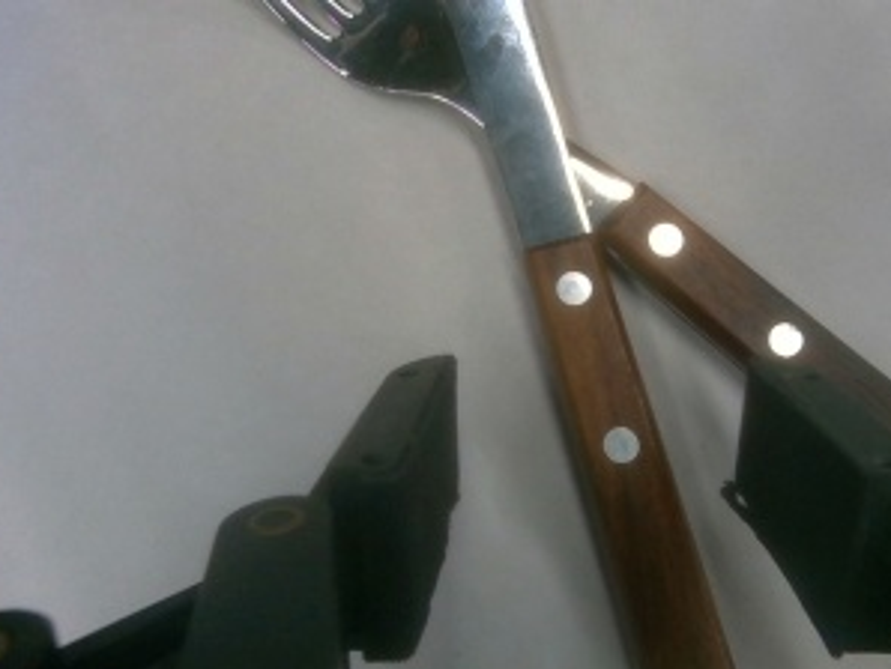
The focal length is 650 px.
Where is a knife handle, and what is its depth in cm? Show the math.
Location: (671, 625)
Endpoints: (587, 497), (667, 472)
Size in the image = sqrt((667 - 587)^2 + (497 - 472)^2) = 84 px
True size: about 1.4 cm
Depth = focal length * true size / size in the image = 650 * 1.4 / 84 = 10.8 cm
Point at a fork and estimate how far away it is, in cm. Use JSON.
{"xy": [446, 52], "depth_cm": 12.5}
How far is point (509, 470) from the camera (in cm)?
12.1
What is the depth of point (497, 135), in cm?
12.0
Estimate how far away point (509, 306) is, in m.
0.124
